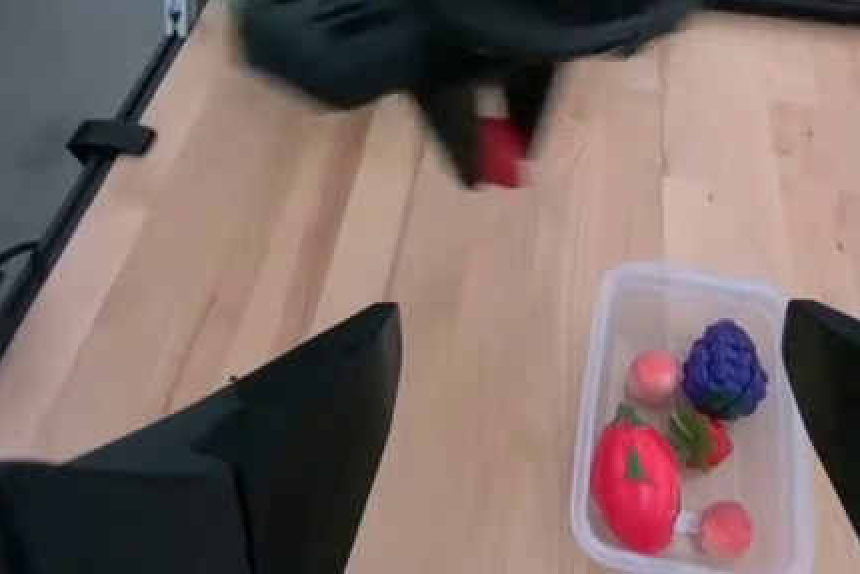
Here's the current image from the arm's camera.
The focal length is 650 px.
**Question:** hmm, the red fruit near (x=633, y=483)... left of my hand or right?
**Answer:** right

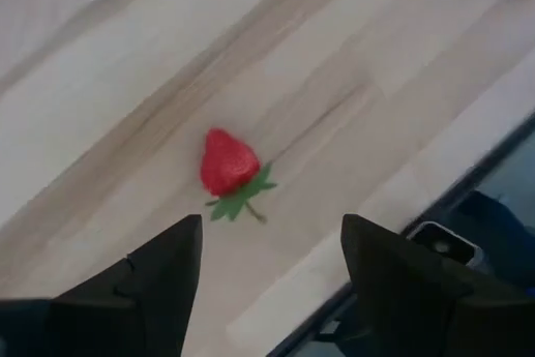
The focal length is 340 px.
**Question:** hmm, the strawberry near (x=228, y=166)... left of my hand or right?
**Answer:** left

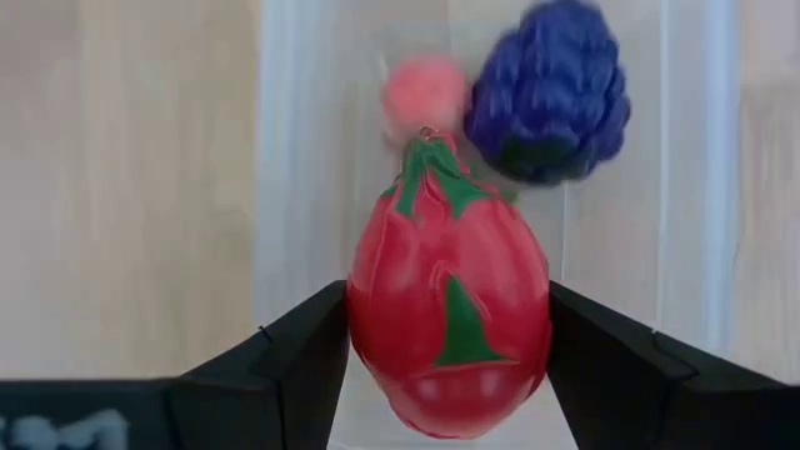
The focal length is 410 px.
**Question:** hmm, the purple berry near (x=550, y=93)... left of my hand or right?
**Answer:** right

